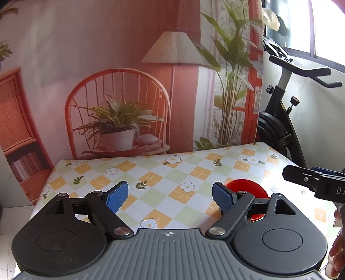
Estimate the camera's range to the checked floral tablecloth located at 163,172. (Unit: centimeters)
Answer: Depth: 52.2 cm.
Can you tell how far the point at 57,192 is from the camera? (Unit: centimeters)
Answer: Approximately 41.1 cm.
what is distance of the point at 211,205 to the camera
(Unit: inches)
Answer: It's about 15.7 in away.
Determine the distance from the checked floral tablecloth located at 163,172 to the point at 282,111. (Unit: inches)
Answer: Somewhere around 29.0 in.
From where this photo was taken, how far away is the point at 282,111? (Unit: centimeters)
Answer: That's 72.9 cm.
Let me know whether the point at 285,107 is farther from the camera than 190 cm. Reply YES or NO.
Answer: NO
